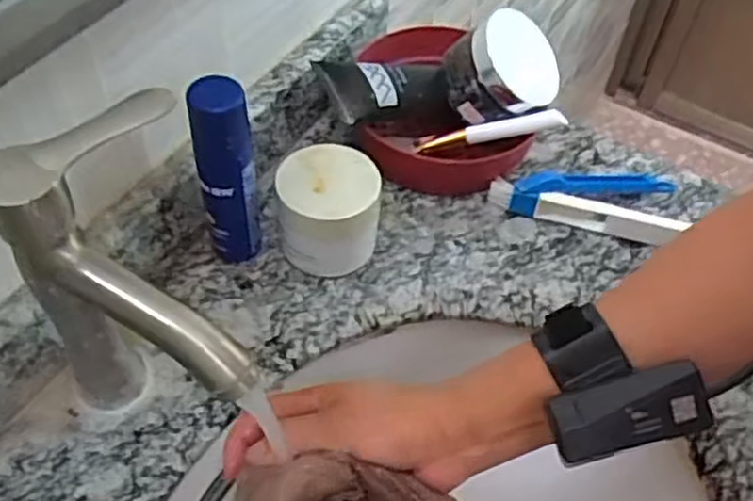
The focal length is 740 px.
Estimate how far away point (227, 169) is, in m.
0.438
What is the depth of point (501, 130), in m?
0.532
